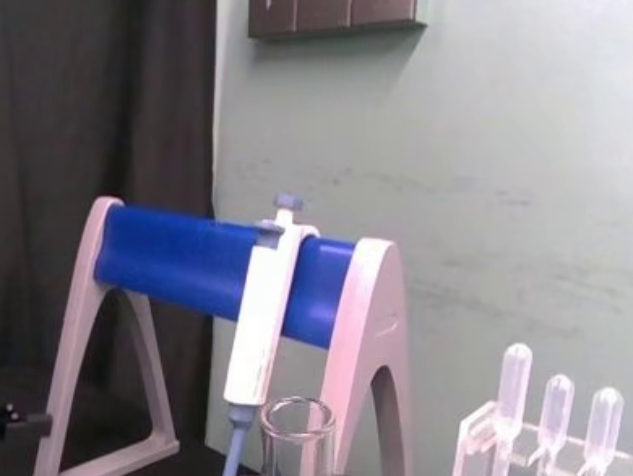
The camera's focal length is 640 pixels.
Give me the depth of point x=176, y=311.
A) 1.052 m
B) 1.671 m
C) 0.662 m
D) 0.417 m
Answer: A)
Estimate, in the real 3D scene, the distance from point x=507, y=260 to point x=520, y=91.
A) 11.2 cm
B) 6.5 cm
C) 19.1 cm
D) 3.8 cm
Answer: C)
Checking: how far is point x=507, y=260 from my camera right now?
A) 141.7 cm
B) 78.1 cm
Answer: B)
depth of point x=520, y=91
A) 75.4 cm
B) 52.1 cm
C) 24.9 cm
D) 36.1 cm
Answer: A)
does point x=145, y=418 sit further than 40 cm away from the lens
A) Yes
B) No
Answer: A)
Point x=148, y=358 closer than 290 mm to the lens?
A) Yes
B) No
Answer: B)
